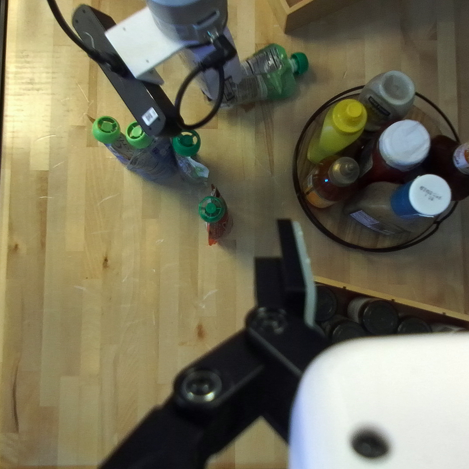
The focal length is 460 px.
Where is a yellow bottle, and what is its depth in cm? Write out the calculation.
Location: (345, 119)
Edges: (323, 124), (352, 141)
Size in the image = sqrt((352 - 323)^2 + (141 - 124)^2) = 34 px
Actual size: about 4.1 cm
Distance from the camera = focal length * actual size / size in the image = 460 * 4.1 / 34 = 55.5 cm
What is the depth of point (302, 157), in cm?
67.2
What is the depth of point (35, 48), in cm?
70.0
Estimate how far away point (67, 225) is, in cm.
67.9
